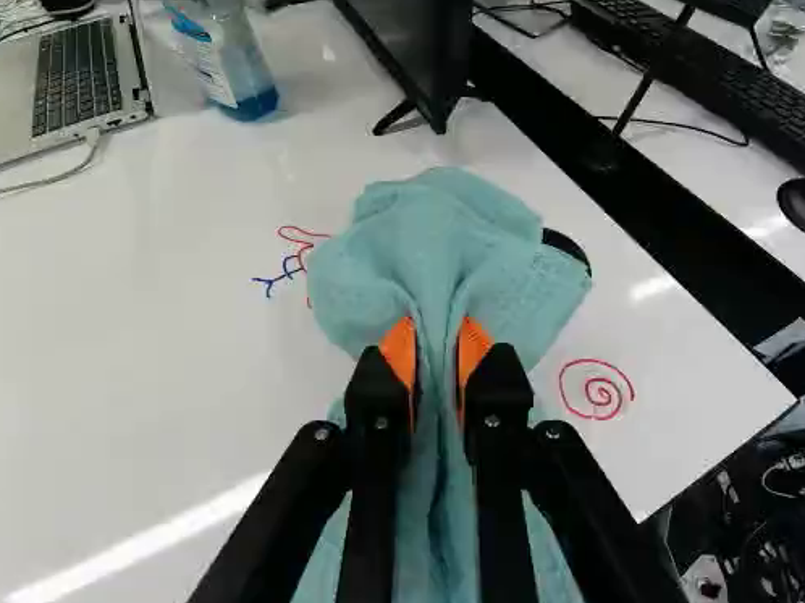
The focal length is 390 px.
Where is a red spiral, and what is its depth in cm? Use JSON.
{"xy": [597, 390], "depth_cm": 28.3}
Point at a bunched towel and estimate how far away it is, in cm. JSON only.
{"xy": [450, 244], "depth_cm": 19.2}
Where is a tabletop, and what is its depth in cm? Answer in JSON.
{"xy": [94, 406], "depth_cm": 27.6}
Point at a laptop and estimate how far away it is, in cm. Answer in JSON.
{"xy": [75, 83], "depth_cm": 48.9}
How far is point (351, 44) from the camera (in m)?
0.564
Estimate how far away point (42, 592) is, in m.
0.214
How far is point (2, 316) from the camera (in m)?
0.316
